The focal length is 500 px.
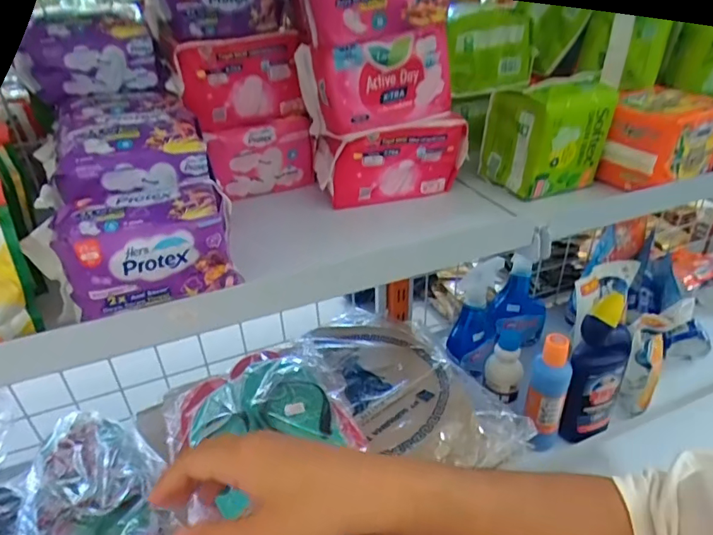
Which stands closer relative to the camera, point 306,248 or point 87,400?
point 306,248

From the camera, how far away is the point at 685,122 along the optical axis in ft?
1.593

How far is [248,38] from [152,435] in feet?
1.629

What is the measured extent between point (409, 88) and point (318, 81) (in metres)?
0.090

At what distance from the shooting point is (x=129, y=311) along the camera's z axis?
339mm

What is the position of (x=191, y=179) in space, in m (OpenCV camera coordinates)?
(-0.123, -0.065, 0.369)

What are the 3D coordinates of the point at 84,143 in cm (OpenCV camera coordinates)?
(-19.2, -8.8, 35.1)

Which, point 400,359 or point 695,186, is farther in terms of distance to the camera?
point 400,359

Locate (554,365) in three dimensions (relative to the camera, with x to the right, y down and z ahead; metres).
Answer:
(0.257, 0.127, 0.644)

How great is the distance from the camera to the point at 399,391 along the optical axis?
62.2 cm

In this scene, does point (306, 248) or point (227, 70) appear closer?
point (227, 70)

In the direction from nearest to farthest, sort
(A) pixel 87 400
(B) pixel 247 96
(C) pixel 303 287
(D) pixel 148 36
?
(D) pixel 148 36
(B) pixel 247 96
(C) pixel 303 287
(A) pixel 87 400

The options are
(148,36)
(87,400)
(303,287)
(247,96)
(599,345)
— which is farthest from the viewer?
(87,400)

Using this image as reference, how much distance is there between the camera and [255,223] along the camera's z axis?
550 mm

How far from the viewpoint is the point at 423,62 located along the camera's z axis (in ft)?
1.585

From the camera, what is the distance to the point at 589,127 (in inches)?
18.88

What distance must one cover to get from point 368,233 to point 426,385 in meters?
0.226

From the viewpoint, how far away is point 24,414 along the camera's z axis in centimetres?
69.6

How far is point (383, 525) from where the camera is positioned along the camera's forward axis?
279mm

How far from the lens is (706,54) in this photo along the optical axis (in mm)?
560

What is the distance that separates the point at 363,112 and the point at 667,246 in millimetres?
952

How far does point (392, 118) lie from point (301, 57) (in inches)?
4.12

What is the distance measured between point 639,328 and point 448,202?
0.367 meters
